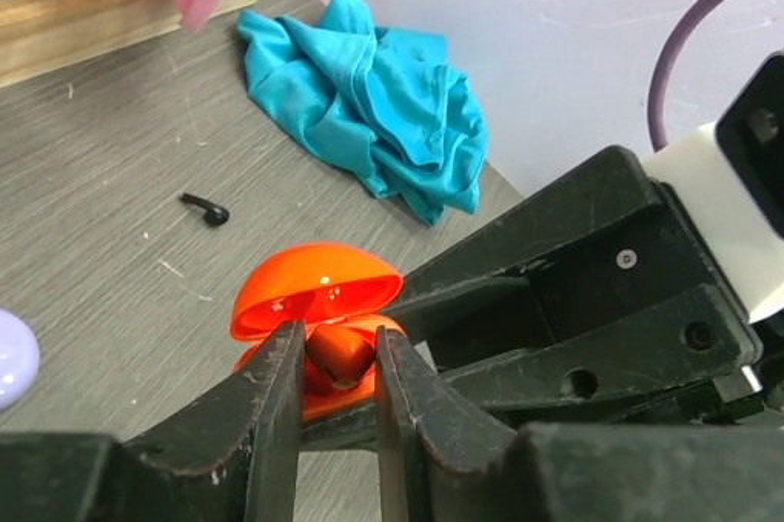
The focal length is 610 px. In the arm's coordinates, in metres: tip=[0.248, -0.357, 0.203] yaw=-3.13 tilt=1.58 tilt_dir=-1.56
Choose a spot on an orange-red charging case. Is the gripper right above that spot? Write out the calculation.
Orange-red charging case: at (325, 284)
Going straight down, the gripper lands at: (328, 342)
Offset right in the picture ≈ -0.009 m
Offset up in the picture ≈ 0.006 m
Picture right, in the arm's axes = (cos(yaw), sin(yaw)) = (cos(-3.13), sin(-3.13)) = (-1.000, -0.012)
Picture up, in the arm's axes = (-sin(yaw), cos(yaw)) = (0.012, -1.000)
Move = offset right × picture right + offset up × picture up = -0.009 × (-1.000, -0.012) + 0.006 × (0.012, -1.000) = (0.009, -0.006) m
Goal = tip + move = (0.248, -0.357) + (0.009, -0.006) = (0.257, -0.363) m
Length of the move = √(0.009² + (-0.006)²) = 0.011 m
Lined up (within 0.02 m)? 0.011 < 0.02, so yes
